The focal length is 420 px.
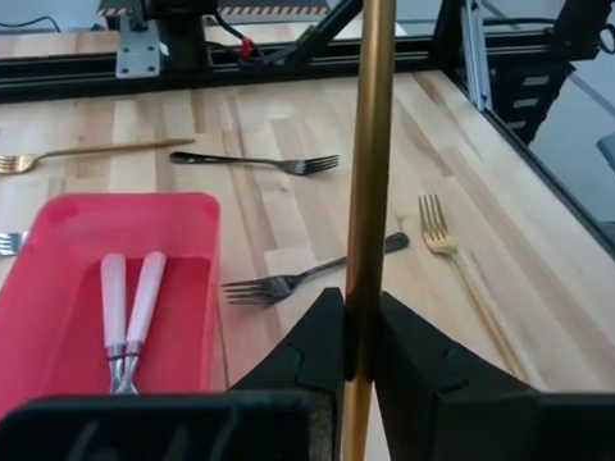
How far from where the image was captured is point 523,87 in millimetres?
660

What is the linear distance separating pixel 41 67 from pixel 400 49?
18.92 inches

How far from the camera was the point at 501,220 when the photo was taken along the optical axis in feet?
1.336

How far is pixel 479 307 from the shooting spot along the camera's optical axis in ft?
1.108

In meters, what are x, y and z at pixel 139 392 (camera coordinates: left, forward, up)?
(0.117, 0.289, -0.113)

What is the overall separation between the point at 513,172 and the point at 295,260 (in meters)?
0.275

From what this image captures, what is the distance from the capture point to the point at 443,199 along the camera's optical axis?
424 millimetres

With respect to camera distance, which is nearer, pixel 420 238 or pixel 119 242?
pixel 119 242

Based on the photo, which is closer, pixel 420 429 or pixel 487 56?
pixel 420 429

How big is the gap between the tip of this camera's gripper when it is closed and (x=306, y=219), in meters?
0.287

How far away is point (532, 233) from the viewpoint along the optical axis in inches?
15.64

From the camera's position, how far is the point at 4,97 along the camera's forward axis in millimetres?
486

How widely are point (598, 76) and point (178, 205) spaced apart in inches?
119.05

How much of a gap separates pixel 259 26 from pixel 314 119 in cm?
23.8

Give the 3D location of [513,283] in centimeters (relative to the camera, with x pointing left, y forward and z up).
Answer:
(-18.0, 35.6, -4.6)

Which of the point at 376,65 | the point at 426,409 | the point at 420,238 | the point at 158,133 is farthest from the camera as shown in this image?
the point at 158,133

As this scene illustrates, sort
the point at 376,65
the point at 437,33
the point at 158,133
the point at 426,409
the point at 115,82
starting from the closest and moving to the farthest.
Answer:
the point at 426,409 < the point at 376,65 < the point at 158,133 < the point at 115,82 < the point at 437,33

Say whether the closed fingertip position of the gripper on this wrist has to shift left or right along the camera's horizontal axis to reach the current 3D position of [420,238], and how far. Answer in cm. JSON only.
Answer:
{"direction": "right", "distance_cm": 9.3}

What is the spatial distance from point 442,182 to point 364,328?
37.9 centimetres

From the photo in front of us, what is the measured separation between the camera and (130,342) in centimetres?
29.2

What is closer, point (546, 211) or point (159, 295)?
point (159, 295)

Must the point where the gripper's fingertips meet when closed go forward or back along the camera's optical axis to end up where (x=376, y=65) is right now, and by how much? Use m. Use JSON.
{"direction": "back", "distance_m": 0.028}

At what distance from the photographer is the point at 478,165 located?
1.522 feet

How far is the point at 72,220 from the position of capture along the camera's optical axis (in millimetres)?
317

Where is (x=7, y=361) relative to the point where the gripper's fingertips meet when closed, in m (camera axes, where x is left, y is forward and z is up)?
(0.191, 0.138, -0.058)

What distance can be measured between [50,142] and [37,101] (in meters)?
0.085

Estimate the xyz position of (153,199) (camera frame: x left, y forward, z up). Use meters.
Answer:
(0.116, 0.315, 0.024)
